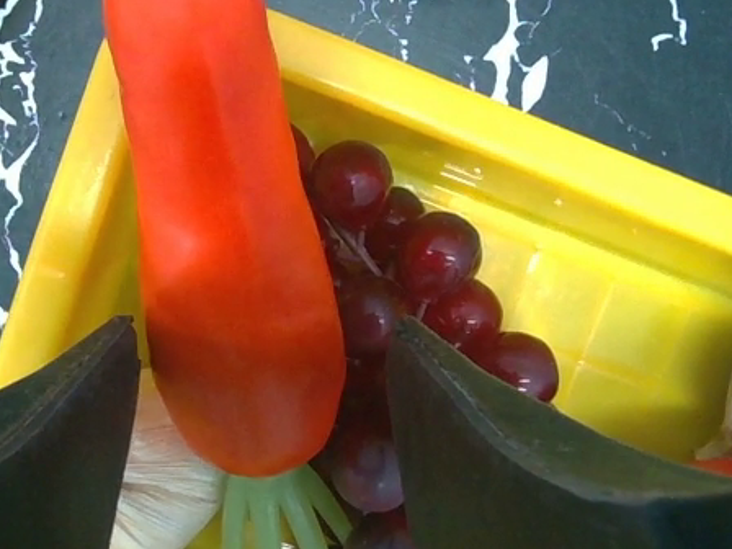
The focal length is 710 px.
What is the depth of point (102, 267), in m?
0.150
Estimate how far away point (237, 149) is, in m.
0.113
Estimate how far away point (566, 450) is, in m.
0.077
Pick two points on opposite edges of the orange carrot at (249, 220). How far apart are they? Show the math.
Real size ≈ 3.1 cm
Edge pixels: (139, 235), (311, 212)
Size in pixels = √((311 - 139)² + (235 - 212)²) = 174 px
